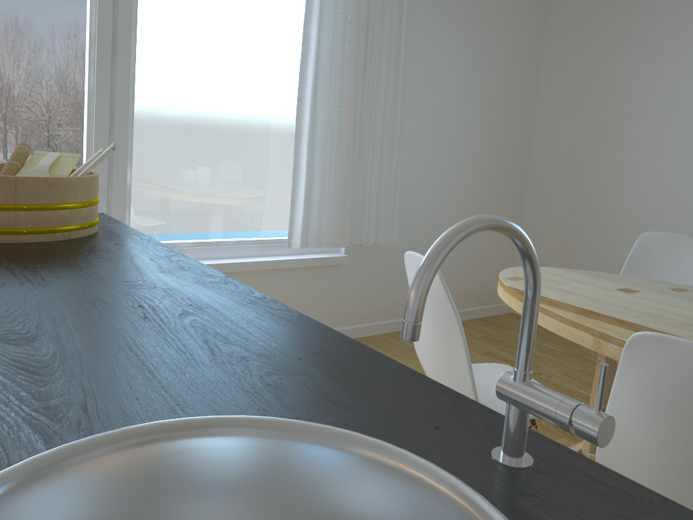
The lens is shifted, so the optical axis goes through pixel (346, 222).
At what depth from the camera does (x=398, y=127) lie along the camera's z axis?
3.63 m

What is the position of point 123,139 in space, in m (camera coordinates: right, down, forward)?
(-1.05, -0.39, 2.81)

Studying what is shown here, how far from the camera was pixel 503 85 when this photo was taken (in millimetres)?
4262

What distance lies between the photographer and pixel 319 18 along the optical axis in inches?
125

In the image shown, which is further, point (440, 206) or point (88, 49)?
point (440, 206)

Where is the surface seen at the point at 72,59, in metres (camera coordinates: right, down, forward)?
(-1.22, -0.72, 2.65)

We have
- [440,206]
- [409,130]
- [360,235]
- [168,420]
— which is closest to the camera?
[168,420]

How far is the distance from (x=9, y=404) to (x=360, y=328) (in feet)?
10.8

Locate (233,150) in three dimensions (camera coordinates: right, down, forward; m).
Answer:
(-0.60, -0.38, 3.19)

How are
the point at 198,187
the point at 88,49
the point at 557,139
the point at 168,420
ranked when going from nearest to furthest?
the point at 168,420, the point at 88,49, the point at 198,187, the point at 557,139

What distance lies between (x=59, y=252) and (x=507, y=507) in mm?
1011

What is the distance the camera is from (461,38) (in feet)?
12.9

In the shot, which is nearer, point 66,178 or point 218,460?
point 218,460

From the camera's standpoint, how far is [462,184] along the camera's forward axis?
4.16 meters

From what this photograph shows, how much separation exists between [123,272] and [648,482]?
1.14m

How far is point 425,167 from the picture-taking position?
3923 mm

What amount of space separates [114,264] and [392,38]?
2757 mm

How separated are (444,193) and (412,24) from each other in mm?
1130

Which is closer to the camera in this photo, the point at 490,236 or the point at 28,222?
the point at 28,222

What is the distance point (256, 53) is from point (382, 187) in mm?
1069

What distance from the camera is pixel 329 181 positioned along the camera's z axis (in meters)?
3.35

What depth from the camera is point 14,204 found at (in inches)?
48.1

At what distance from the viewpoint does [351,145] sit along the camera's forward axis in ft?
11.1
